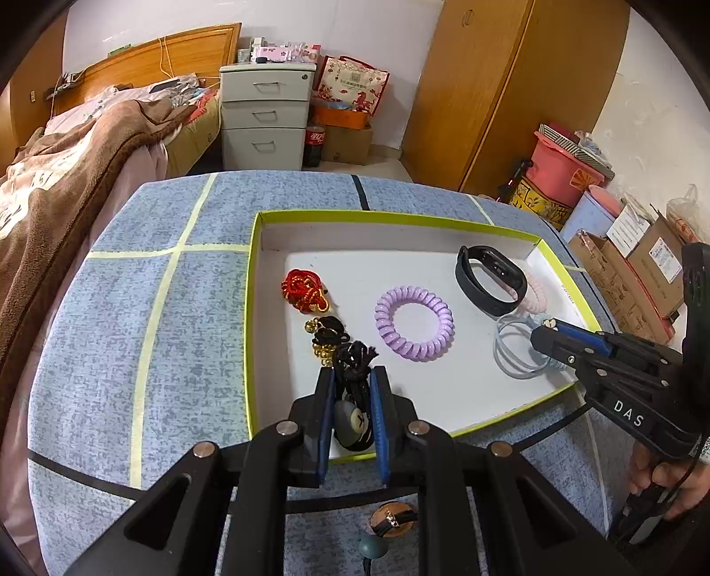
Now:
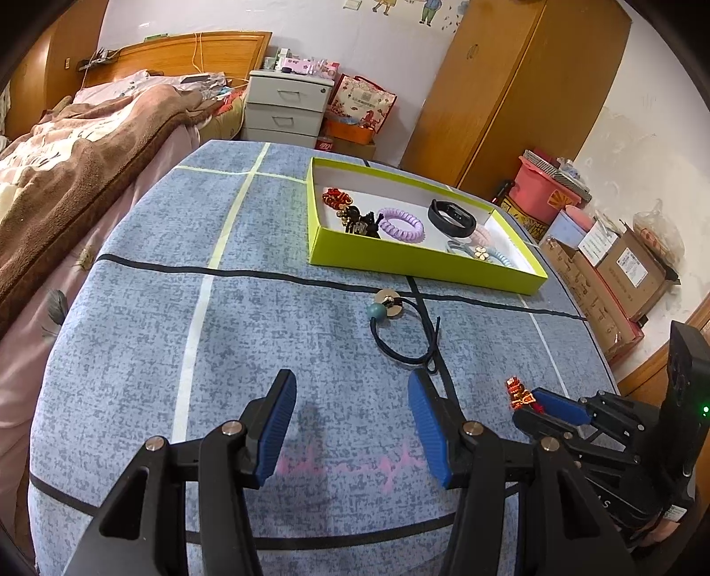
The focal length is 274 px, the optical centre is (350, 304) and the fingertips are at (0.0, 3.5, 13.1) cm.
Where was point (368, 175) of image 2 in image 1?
[355, 223]
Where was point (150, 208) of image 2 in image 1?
[55, 356]
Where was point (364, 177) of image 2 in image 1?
[349, 227]
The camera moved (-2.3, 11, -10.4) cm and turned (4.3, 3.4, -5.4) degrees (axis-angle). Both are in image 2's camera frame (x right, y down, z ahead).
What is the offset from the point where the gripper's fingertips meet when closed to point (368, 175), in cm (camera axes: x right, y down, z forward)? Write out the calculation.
Match in image 1: (355, 223)
Lens distortion: too large to triangulate
Depth: about 29.9 cm
Right of the camera: about 2.1 cm
Down from the camera: about -15.4 cm
Offset = (right, down, depth) - fingertips = (2.1, -15.4, 29.9) - (0.0, 3.5, 13.1) = (2.1, -18.9, 16.8) cm
Would closing now pinch that exact spot? no
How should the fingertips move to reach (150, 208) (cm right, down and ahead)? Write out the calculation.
Match in image 1: (55, 356)
Lens distortion: too large to triangulate
Depth: about 19.0 cm
Right of the camera: about -18.5 cm
Down from the camera: about -8.9 cm
Offset = (right, down, depth) - fingertips = (-18.5, -8.9, 19.0) - (0.0, 3.5, 13.1) = (-18.5, -12.4, 5.9) cm
Would closing now pinch that exact spot? no
